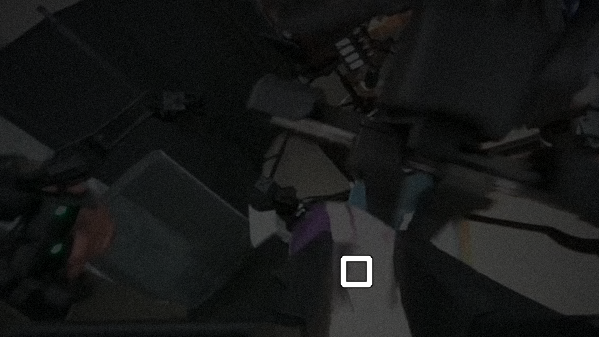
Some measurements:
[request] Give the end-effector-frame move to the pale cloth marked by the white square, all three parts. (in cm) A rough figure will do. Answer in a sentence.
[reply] Expressed in the hand's own frame, the displacement to the pale cloth marked by the white square is 0 cm left, 1 cm down and 0 cm forward.
